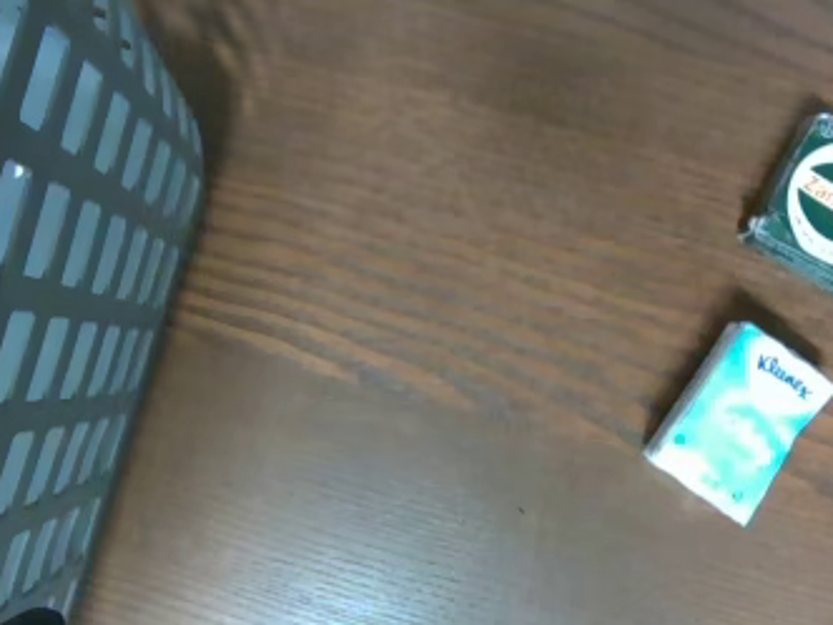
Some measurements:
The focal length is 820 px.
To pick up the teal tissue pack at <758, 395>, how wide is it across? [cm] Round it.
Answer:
Something like 5 cm.
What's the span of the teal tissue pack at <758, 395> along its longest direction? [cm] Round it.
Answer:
I'd say 7 cm.
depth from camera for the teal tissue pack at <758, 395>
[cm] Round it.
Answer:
Estimated at 35 cm.
